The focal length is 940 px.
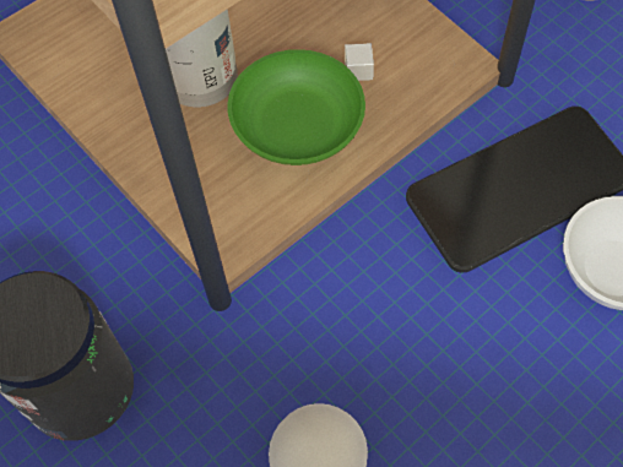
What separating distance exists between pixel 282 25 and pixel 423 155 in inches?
5.82

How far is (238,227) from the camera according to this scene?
0.628 metres

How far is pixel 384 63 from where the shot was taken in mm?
686

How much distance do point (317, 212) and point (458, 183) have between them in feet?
0.333

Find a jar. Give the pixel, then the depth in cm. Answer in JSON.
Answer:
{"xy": [52, 354], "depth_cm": 48.8}

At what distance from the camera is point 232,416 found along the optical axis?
586 millimetres

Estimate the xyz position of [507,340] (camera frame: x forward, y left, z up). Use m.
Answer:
(0.602, -0.127, -0.069)

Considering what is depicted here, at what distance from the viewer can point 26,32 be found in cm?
70.6

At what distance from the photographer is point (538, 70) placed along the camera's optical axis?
0.698 metres

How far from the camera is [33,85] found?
68.4 centimetres

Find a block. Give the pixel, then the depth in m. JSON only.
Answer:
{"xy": [359, 60], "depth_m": 0.664}

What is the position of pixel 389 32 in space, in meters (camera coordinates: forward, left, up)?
(0.699, -0.058, 0.151)

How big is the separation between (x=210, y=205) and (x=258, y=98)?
87 millimetres

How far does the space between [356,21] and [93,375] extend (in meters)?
0.338

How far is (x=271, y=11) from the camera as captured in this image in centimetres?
71.1

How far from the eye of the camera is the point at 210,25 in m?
0.603
